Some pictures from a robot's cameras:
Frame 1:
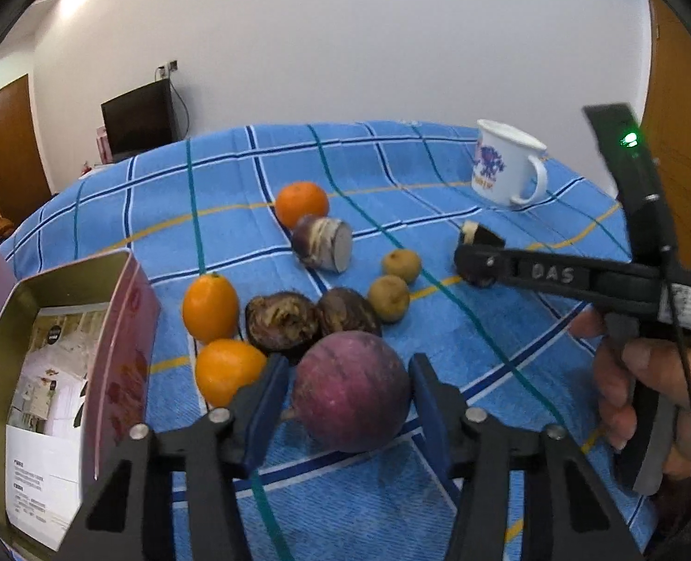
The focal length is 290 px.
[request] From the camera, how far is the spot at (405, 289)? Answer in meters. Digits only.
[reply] 0.17
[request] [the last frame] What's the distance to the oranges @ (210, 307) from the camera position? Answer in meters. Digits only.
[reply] 0.14
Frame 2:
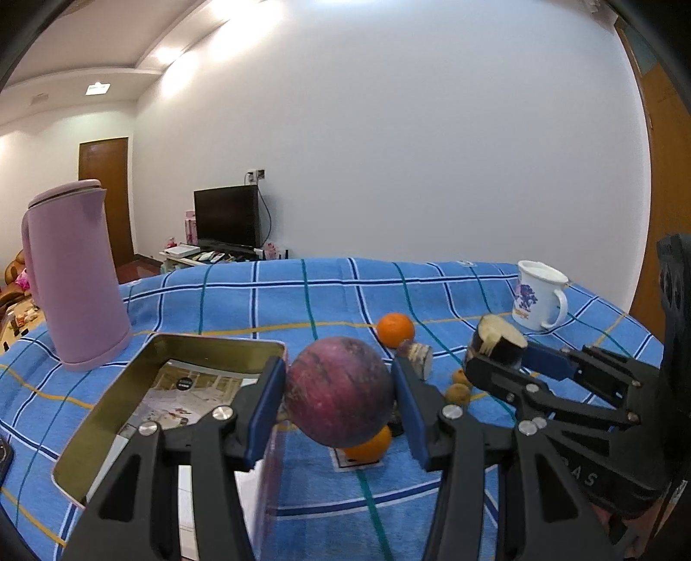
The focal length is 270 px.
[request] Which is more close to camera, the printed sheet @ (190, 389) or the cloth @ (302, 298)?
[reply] printed sheet
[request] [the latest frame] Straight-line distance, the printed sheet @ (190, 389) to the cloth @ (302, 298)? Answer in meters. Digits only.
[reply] 0.20
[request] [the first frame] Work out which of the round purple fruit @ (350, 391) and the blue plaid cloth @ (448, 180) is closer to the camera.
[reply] round purple fruit
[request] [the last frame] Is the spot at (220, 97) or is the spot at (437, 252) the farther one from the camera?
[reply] spot at (220, 97)
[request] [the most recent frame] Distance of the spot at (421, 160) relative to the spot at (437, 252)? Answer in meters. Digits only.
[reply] 0.49
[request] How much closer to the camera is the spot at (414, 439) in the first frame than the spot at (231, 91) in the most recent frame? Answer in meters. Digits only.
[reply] 1.44
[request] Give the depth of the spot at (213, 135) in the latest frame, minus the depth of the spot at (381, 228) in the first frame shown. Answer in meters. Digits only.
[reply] 1.53
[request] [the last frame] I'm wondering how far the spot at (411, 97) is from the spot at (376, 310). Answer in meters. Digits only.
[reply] 1.32
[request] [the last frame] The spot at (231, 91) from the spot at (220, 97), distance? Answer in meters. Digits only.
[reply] 0.15
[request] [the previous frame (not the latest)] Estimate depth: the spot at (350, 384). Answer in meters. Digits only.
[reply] 0.09
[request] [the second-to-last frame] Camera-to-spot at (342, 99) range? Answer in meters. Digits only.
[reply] 1.10
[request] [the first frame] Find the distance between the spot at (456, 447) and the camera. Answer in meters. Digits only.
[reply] 0.06
